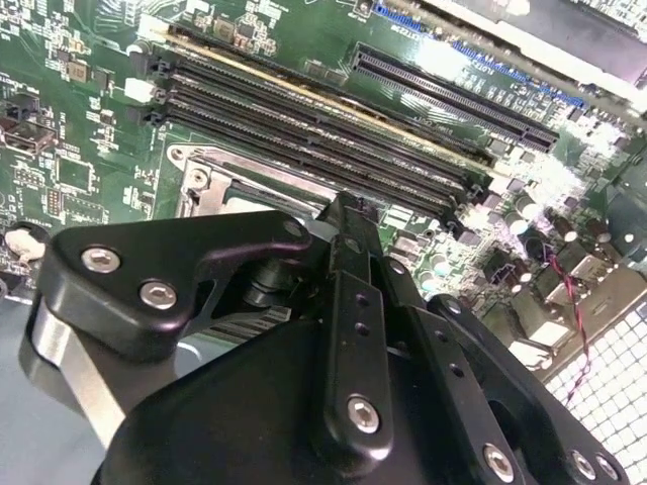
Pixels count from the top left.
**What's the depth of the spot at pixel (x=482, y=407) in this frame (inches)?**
3.0 inches

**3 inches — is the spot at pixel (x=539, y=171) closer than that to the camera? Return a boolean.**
false

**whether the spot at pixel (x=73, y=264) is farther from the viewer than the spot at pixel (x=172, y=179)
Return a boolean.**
false

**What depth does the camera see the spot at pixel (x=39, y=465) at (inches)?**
6.8 inches

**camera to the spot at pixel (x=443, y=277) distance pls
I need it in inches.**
8.5 inches

